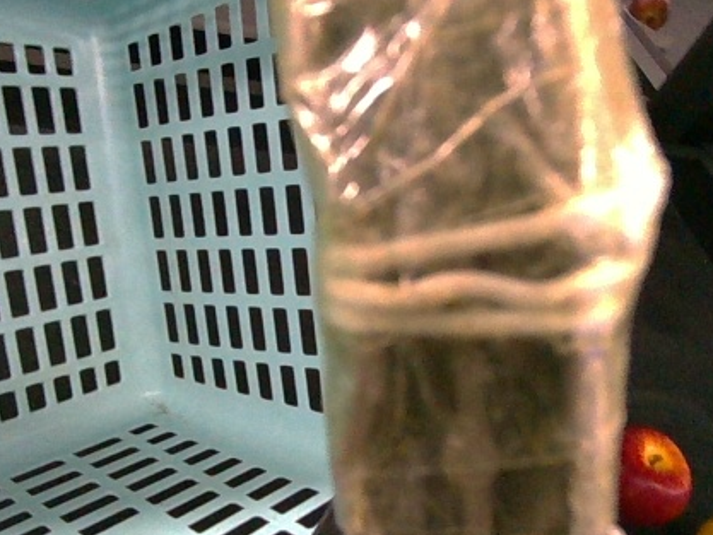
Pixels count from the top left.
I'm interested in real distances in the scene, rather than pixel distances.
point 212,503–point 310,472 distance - 4.4 cm
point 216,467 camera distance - 30.8 cm
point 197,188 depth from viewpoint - 31.5 cm
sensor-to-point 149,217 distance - 34.2 cm
